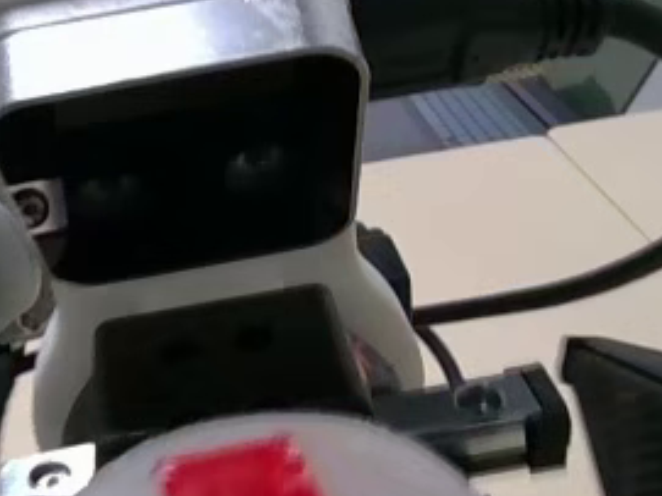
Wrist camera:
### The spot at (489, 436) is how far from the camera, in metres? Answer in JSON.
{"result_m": 0.117}

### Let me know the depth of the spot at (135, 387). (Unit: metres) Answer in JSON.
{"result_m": 0.126}

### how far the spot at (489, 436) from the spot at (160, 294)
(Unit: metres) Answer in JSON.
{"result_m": 0.048}

